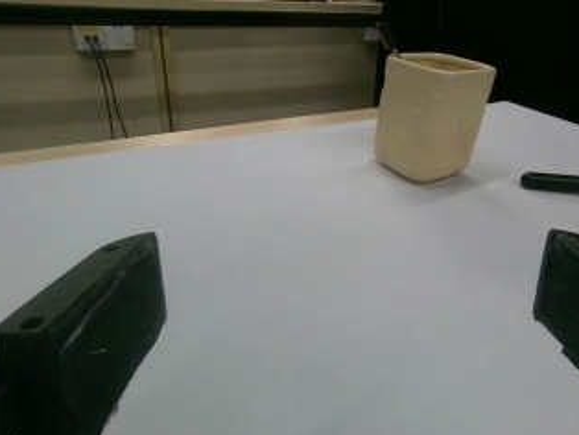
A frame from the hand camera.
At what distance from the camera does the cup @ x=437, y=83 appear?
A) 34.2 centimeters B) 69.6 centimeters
A) 34.2 centimeters
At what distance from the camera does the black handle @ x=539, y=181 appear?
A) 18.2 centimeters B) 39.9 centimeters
B) 39.9 centimeters
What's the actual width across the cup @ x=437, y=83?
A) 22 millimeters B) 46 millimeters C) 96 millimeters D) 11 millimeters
C) 96 millimeters
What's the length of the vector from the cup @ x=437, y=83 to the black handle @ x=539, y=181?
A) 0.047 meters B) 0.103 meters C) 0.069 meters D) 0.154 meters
D) 0.154 meters
